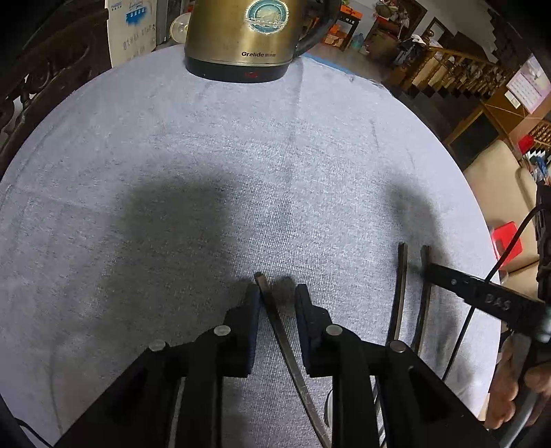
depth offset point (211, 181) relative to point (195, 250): 0.022 m.
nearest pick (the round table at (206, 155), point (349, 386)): Point (349, 386).
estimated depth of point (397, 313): 0.153 m.
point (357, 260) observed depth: 0.161 m.
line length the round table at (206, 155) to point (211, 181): 0.028 m.
